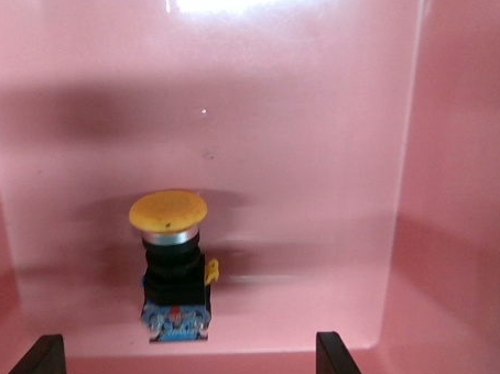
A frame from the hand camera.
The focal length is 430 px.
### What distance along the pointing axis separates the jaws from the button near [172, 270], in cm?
5.5 centimetres.

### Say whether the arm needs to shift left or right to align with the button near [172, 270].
Left.

